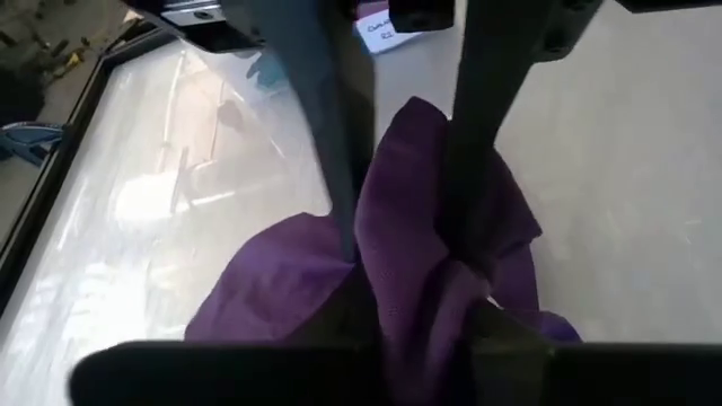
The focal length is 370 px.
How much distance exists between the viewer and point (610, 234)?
7.46 inches

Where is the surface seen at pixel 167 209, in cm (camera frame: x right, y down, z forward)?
(-17.4, 0.2, 32.2)

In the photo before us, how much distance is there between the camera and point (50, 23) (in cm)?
379.8

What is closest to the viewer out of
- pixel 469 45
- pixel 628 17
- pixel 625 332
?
pixel 469 45

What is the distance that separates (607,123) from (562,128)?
0.025m

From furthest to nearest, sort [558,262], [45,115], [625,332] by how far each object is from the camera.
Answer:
[45,115] → [558,262] → [625,332]

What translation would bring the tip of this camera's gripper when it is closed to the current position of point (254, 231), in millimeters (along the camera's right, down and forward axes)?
(-92, 0, 165)

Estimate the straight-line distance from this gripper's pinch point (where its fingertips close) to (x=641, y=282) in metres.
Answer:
0.141

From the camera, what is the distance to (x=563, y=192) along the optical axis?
20.9 centimetres

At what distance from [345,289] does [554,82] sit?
239 millimetres

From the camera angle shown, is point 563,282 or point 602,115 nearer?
point 563,282

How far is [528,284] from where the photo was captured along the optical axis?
17.7 centimetres

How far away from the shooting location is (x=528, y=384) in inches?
1.62

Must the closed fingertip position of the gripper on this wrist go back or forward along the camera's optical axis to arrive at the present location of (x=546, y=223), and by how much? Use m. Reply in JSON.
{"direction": "forward", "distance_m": 0.094}

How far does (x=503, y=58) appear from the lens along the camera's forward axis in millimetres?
87

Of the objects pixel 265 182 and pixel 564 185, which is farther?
pixel 265 182

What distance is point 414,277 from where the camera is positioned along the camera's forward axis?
84 millimetres

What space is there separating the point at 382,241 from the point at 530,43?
2.28 inches

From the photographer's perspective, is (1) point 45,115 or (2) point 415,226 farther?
(1) point 45,115

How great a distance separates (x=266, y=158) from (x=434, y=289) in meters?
0.257

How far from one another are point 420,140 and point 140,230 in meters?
0.310

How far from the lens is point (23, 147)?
1.468 feet

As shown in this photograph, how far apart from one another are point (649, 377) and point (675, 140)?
22.7cm

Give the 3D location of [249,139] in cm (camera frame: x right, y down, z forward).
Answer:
(-10.3, -6.1, 33.1)

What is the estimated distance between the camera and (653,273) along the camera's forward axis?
0.175 m

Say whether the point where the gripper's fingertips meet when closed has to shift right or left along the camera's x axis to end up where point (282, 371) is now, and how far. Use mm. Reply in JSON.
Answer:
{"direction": "left", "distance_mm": 18}

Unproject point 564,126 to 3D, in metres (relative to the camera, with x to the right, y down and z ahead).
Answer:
(0.127, -0.050, 0.230)
